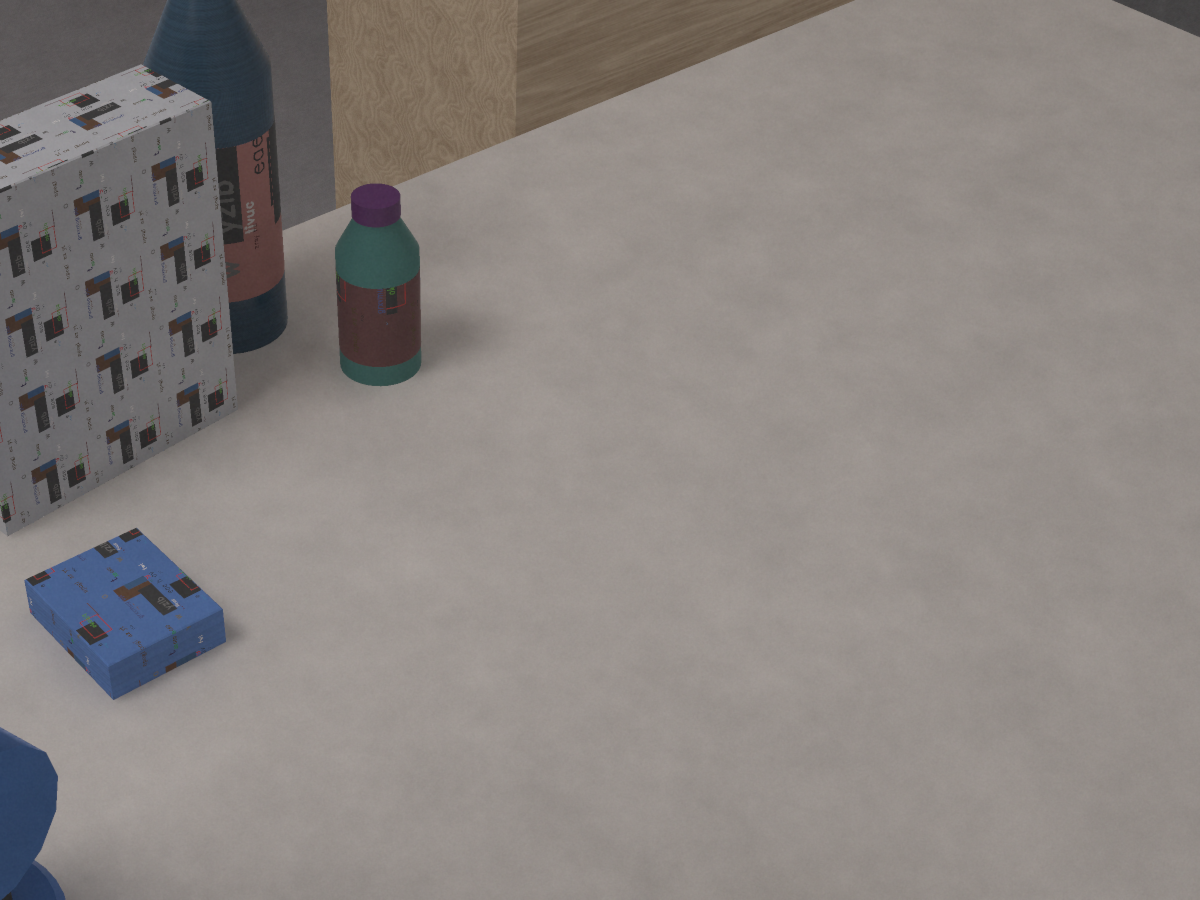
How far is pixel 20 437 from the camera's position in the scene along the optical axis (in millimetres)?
1102

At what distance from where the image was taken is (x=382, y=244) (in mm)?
1202

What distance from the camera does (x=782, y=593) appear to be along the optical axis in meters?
1.119

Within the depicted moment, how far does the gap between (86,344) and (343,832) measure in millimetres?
326

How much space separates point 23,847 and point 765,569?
0.466 meters

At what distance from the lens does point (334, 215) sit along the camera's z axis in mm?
1416

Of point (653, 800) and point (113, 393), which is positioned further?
point (113, 393)

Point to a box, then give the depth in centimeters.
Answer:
(125, 612), 104.7 centimeters

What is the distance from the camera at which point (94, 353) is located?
3.663 ft

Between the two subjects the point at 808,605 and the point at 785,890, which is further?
the point at 808,605

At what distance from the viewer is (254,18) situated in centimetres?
308.7

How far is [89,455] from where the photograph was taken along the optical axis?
1.149 meters

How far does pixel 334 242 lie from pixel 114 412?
0.936ft

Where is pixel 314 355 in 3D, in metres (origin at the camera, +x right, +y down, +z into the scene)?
(-0.184, -0.061, 1.280)

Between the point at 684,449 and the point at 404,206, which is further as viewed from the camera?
the point at 404,206

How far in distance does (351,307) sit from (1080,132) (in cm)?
64.8

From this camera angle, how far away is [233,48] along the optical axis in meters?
1.164

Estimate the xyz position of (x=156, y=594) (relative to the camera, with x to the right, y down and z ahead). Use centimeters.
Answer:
(-23.6, 7.7, 105.9)
